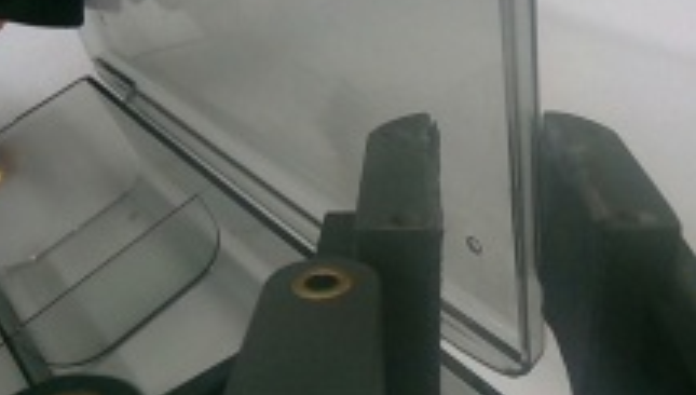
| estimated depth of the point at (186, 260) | 225 mm. |
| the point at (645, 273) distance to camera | 74 mm. |
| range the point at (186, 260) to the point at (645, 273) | 171 mm. |
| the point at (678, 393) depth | 69 mm. |
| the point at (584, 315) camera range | 79 mm. |
